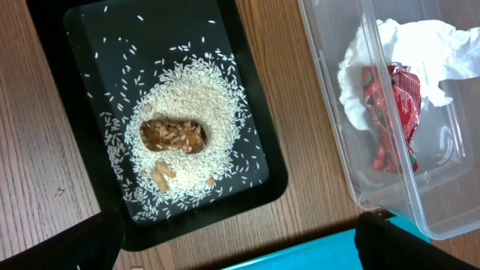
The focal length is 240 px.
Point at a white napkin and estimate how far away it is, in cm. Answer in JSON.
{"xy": [433, 48], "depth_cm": 29.7}
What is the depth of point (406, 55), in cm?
29.3
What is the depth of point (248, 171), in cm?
29.2
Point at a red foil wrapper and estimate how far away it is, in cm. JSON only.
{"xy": [406, 82], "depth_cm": 26.0}
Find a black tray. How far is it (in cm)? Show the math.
Pixel: (57, 15)
Endpoints: (72, 129), (253, 64)
Apparent size = √((253 - 72)² + (129 - 64)²) = 192 px
True size ≈ 19.0 cm
Depth = focal length × true size / apparent size = 240 × 19.0 / 192 = 23.8 cm
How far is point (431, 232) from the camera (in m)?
0.215
